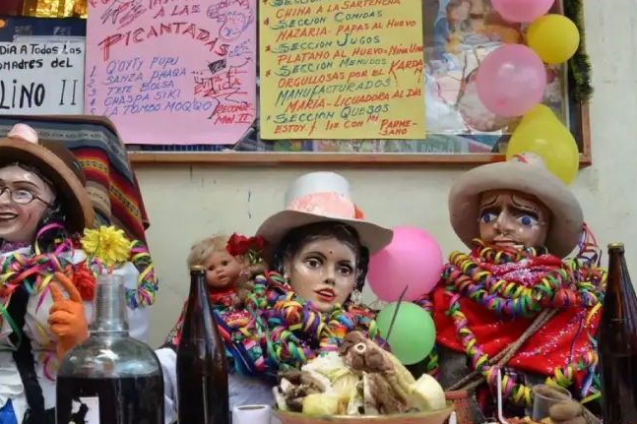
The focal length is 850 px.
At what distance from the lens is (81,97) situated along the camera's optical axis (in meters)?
2.71

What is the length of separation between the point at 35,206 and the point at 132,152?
628 millimetres

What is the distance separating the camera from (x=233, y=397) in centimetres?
207

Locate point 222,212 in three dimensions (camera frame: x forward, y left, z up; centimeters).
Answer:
(274, 31, 0)

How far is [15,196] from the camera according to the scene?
2.09m

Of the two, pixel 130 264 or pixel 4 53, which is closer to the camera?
pixel 130 264

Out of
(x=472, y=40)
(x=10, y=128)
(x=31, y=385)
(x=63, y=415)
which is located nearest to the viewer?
(x=63, y=415)

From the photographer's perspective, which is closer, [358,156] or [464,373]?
[464,373]

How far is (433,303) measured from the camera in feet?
7.62

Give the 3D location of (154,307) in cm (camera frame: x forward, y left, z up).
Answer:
(269, 52, -30)

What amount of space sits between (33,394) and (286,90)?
1.28m

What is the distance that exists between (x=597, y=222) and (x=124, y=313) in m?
1.93

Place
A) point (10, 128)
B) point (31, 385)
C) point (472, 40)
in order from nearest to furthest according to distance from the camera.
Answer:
point (31, 385)
point (10, 128)
point (472, 40)

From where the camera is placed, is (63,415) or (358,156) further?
(358,156)

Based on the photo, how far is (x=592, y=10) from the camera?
116 inches

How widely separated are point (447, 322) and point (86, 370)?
122 cm

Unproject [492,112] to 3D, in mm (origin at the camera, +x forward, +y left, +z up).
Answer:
(2743, -554, 317)

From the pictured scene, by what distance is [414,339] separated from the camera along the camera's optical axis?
1947 millimetres

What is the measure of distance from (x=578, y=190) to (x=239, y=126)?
1.14m

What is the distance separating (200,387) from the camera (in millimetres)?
1452

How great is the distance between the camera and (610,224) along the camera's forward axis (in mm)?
2859

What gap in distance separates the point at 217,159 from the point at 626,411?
1.57 metres

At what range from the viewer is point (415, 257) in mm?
2275
